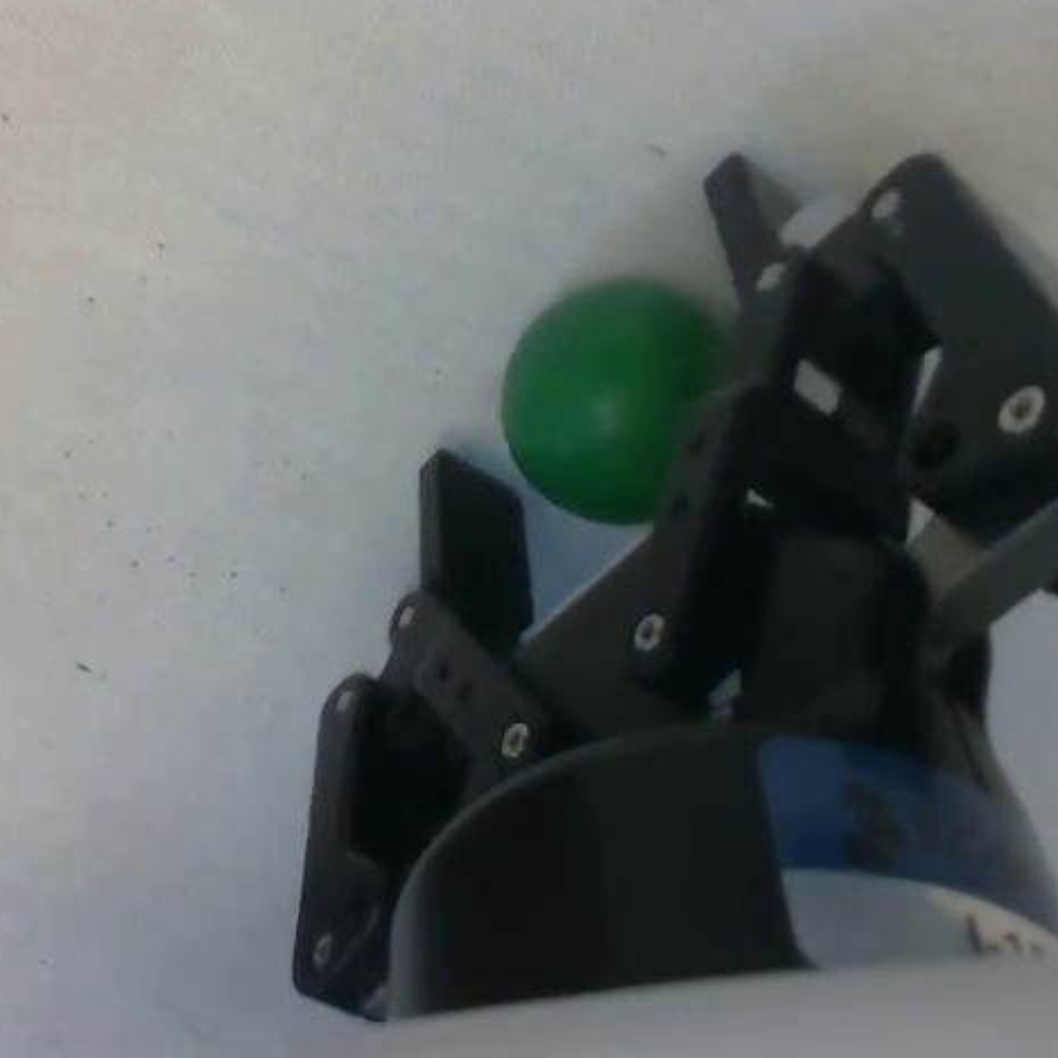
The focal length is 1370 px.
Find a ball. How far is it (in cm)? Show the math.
Location: (609, 403)
Edges: (549, 500), (658, 281)
Size in pixels = √((658 − 549)² + (500 − 281)²) = 245 px
True size ≈ 4.2 cm
Distance from the camera = focal length × true size / size in pixels = 1370 × 4.2 / 245 = 23.5 cm
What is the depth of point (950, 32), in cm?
22.7
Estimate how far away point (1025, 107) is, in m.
0.234
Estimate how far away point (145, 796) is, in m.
0.348
